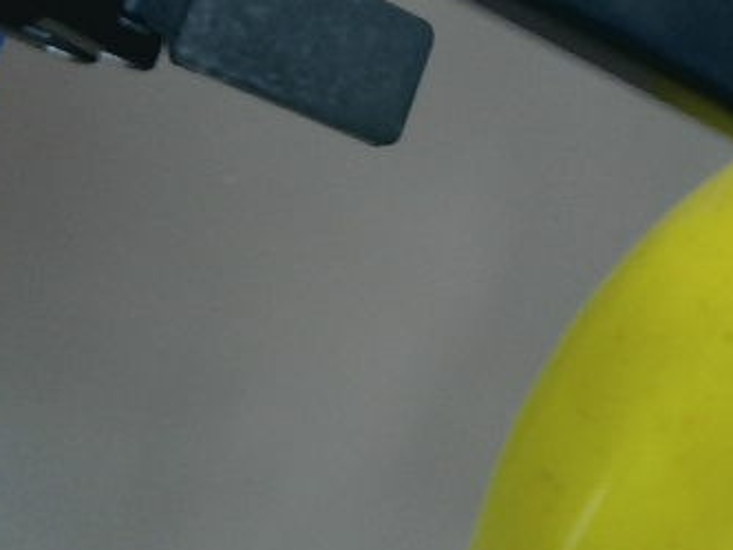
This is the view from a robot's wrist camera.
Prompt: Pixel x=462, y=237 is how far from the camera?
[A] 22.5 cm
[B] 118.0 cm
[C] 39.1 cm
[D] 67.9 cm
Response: C

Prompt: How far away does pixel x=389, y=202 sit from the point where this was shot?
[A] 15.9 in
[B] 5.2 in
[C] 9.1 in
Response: A

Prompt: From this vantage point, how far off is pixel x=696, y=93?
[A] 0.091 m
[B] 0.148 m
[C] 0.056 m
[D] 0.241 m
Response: A

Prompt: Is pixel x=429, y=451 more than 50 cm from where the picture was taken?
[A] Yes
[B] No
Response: B

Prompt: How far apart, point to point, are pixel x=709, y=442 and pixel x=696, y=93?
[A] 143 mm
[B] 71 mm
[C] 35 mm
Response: C

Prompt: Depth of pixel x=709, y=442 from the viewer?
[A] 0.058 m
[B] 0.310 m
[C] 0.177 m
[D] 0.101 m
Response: D

